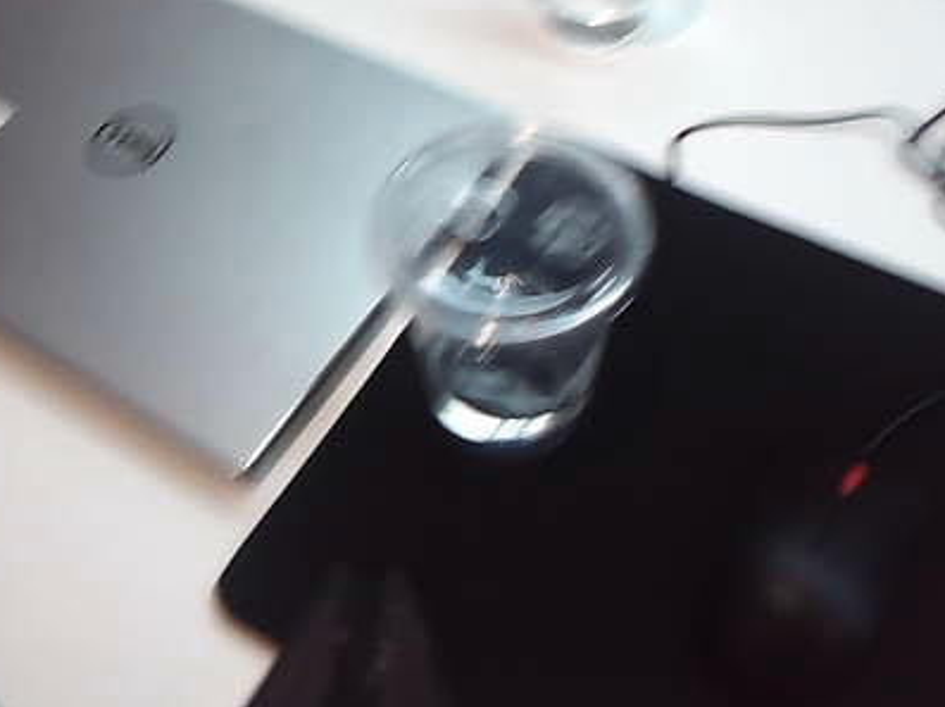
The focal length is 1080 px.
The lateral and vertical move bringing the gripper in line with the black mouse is 11.7 centimetres right and 24.2 centimetres down.
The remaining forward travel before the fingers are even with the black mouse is 18.5 centimetres.
